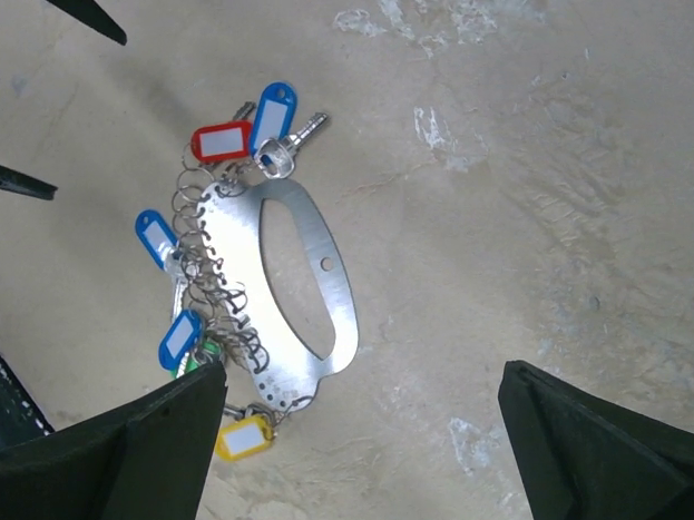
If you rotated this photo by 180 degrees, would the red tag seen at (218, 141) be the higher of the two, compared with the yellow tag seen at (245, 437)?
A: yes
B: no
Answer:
B
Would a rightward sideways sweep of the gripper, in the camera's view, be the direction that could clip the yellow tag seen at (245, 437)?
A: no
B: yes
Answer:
A
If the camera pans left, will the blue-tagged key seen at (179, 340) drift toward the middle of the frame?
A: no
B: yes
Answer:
B
